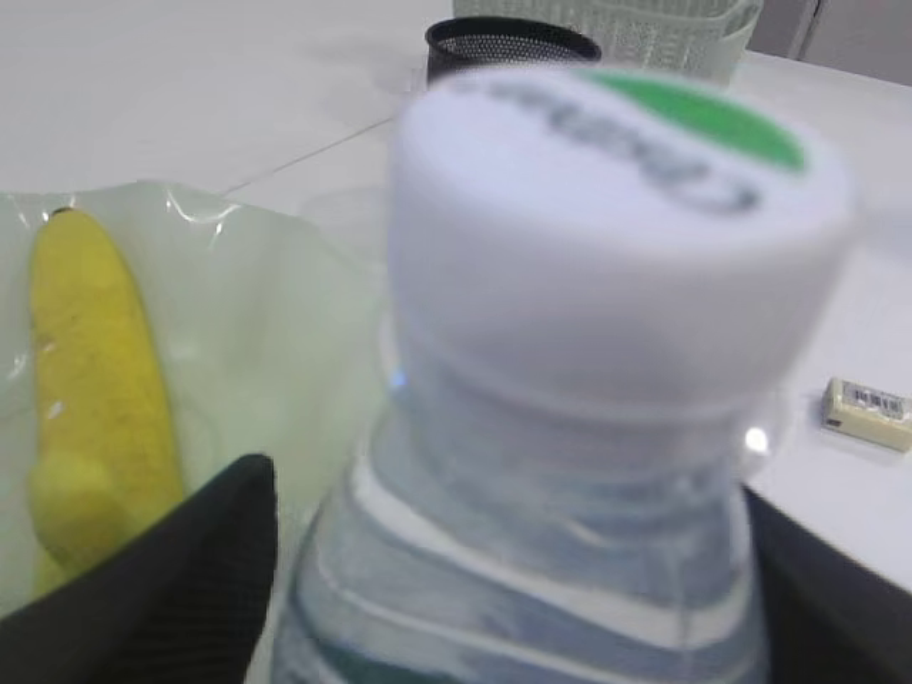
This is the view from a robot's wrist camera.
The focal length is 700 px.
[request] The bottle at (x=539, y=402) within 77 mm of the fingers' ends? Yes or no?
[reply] No.
